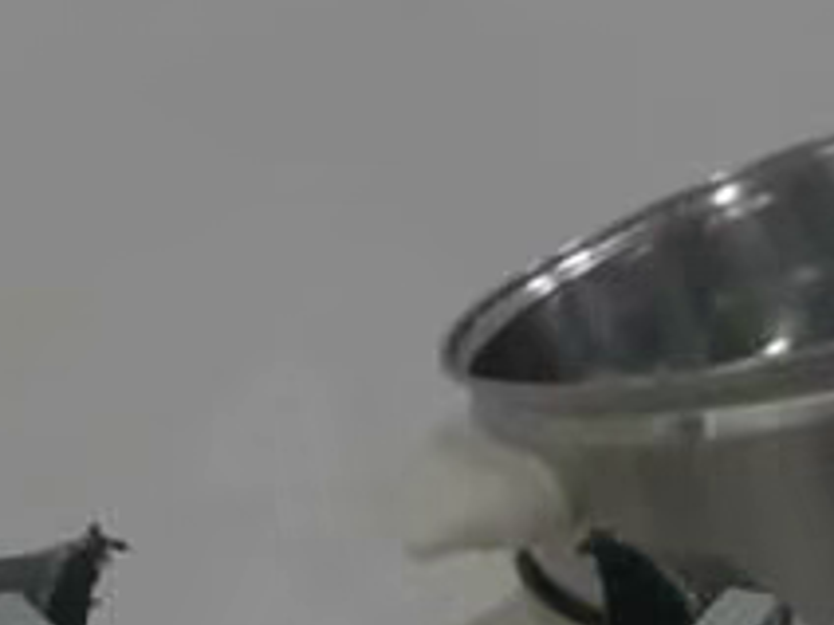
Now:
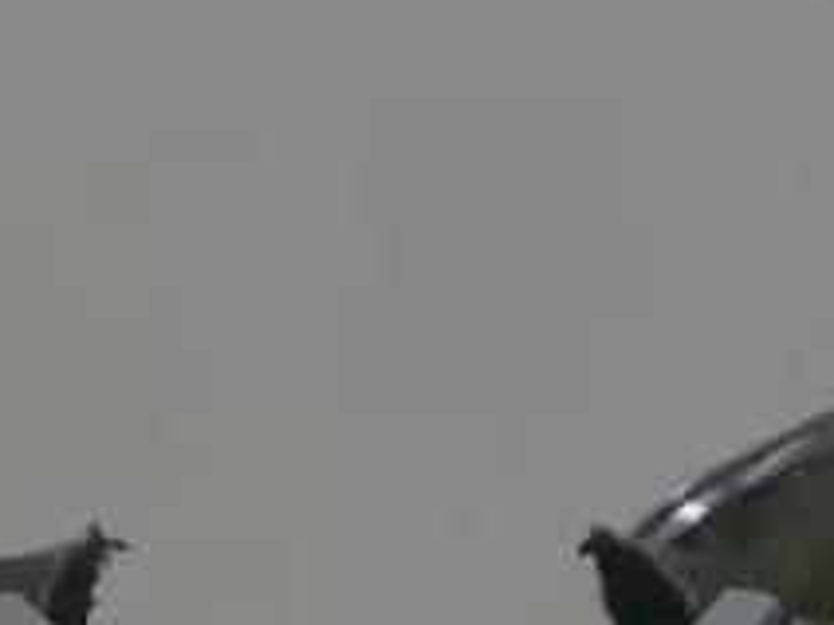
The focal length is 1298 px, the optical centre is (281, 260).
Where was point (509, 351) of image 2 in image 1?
[378, 157]
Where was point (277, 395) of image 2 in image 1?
[147, 199]
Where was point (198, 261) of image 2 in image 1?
[67, 64]
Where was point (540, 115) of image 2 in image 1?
out of view
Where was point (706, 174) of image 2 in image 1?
out of view
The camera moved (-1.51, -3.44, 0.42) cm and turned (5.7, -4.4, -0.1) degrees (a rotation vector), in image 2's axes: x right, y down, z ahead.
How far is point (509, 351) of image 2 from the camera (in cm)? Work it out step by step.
In image 1: (378, 157)
Lens distortion: small
Corrected for the turn = (378, 157) rotated by (-5.7, 4.4, 0.1) degrees = (479, 286)
Parallax in y = 286 - 351 = -65 px
Pixels from centre = 286 - 260 = 26 px
Depth = (focal length * move down - pixels from centre * move ahead) / parallax = (1298 * (-3.44) - 26 * 0.42) / (-65) = (-4465.12 - 10.92) / (-65) = -4476.04 / (-65) = 68.9 cm
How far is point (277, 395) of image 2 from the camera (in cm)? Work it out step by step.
In image 1: (147, 199)
Lens distortion: small
Corrected for the turn = (147, 199) rotated by (-5.7, 4.4, 0.1) degrees = (247, 328)
Parallax in y = 328 - 395 = -67 px
Pixels from centre = 328 - 260 = 68 px
Depth = (focal length * move down - pixels from centre * move ahead) / parallax = (1298 * (-3.44) - 68 * 0.42) / (-67) = (-4465.12 - 28.56) / (-67) = -4493.68 / (-67) = 67.1 cm
